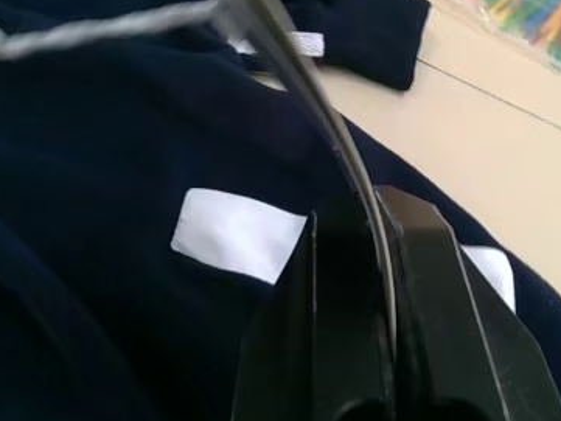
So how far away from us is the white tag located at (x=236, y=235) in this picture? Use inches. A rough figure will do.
Roughly 7 inches.
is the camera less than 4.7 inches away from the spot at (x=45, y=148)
no
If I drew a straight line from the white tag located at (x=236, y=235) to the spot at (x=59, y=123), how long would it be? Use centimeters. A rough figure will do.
About 6 centimeters apart.
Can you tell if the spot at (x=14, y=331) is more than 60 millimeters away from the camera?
yes
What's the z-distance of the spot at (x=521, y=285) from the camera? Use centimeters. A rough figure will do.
Its depth is about 17 centimeters.
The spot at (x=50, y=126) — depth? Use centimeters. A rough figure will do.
The camera is 18 centimeters from the spot at (x=50, y=126).
